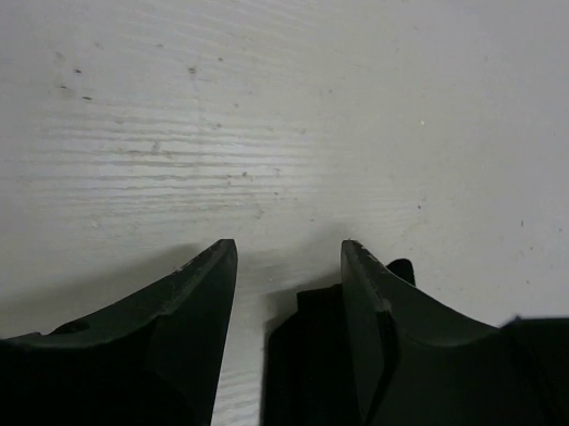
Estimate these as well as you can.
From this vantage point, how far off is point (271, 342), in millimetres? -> About 177 millimetres.
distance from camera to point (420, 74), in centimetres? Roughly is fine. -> About 23 centimetres.
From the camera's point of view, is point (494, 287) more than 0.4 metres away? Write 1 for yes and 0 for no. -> 0
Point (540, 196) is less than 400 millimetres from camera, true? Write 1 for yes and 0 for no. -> 1
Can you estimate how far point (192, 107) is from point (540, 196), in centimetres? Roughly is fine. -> About 25 centimetres.
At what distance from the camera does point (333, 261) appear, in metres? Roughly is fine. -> About 0.20 metres.
